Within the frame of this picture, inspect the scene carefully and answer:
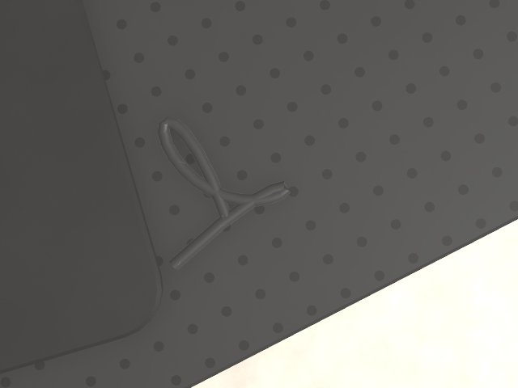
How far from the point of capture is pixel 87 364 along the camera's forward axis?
36.5 centimetres

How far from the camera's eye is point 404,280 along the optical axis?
1.191 m

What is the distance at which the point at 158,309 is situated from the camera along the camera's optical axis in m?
0.366

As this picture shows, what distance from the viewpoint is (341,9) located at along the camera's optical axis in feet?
1.205

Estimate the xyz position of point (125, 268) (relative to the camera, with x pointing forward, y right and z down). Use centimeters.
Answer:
(35.6, -6.7, 3.8)

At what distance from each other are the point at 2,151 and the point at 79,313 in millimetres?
90

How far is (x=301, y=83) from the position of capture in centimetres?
36.7

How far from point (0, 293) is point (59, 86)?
4.29 inches

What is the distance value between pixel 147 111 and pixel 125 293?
0.094m

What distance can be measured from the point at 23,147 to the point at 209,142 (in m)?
0.094

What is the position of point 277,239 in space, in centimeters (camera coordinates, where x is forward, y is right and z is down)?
(36.6, 0.9, 2.4)

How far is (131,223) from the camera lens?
1.168 feet

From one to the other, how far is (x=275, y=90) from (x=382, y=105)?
0.056 metres

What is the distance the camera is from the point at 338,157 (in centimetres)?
36.6

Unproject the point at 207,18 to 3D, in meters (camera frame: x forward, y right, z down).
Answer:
(0.367, -0.027, -0.091)

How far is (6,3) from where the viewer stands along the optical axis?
14.07 inches

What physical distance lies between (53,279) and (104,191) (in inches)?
2.02

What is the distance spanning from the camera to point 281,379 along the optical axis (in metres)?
1.189
